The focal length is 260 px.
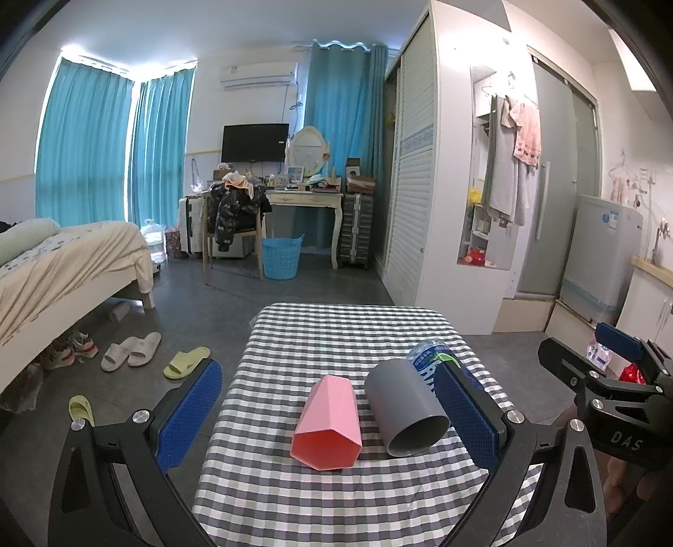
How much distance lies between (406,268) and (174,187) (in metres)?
2.933

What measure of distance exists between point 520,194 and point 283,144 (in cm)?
227.5

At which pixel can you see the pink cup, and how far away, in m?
(327,425), 0.201 m

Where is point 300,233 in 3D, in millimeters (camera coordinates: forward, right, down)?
(2775, -302, -585)

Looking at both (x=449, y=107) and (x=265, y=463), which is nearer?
(x=265, y=463)

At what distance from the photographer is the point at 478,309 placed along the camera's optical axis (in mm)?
1379

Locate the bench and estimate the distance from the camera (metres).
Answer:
(337,505), 0.177 metres

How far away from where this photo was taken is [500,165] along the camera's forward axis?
1.017 meters

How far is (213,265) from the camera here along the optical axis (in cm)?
234.9

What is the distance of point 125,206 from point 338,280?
10.236 ft

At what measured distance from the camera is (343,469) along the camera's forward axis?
21.7cm

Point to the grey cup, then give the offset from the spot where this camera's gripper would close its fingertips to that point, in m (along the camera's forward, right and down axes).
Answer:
[406, 410], offset (0.094, 0.077, 0.086)

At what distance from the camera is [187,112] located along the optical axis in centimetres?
235.8

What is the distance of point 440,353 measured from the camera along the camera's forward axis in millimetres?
304

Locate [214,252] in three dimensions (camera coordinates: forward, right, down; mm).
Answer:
(2504, -1182, -367)

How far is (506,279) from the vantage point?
1.303m

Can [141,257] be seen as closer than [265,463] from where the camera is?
No

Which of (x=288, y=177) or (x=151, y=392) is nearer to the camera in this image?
(x=151, y=392)

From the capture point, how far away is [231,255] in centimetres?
255.8

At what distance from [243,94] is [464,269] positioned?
286.9 cm
